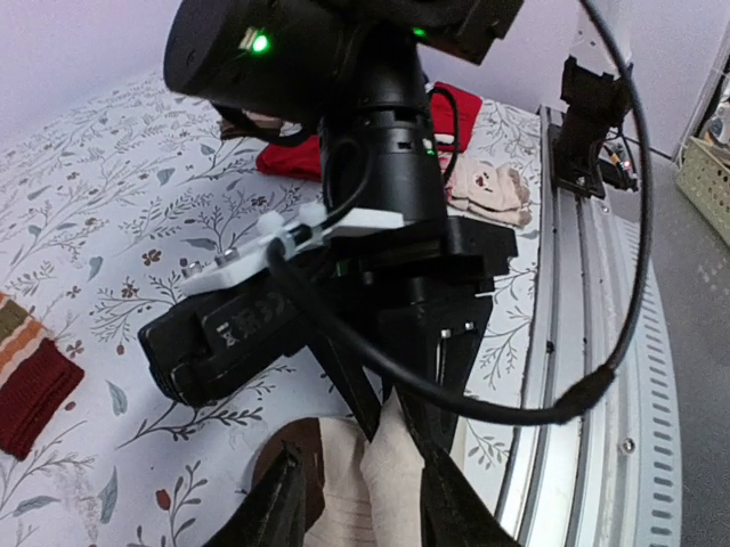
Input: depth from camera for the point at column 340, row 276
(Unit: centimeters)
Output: roughly 15.3cm
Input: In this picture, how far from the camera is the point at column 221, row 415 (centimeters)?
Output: roughly 19.1cm
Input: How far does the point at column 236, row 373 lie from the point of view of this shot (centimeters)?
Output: roughly 8.9cm
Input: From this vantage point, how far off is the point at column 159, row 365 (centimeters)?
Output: roughly 8.2cm
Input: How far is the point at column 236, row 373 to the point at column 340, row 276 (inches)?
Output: roughly 2.8in
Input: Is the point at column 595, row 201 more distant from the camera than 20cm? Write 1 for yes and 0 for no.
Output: 1
